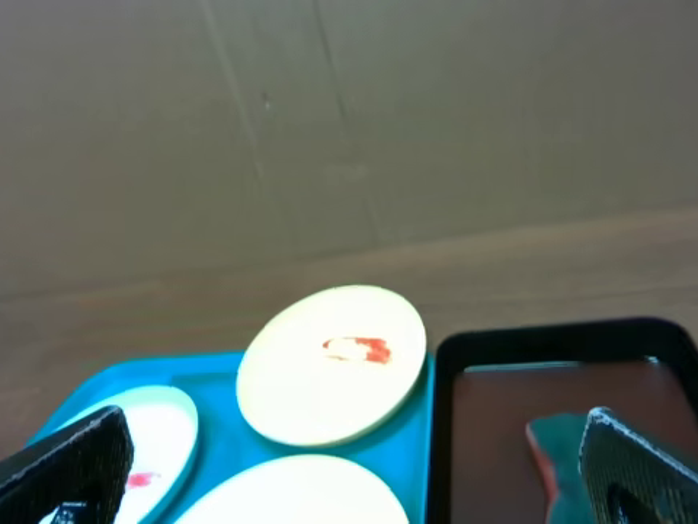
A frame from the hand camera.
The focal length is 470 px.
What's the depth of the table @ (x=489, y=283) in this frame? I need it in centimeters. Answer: 53.4 cm
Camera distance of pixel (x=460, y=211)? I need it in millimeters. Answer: 632 mm
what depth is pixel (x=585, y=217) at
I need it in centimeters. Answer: 59.8 cm
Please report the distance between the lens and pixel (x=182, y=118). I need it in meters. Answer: 0.653 m
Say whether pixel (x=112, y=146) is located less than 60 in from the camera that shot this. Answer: yep
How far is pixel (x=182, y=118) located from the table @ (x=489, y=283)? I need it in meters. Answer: 0.464 m
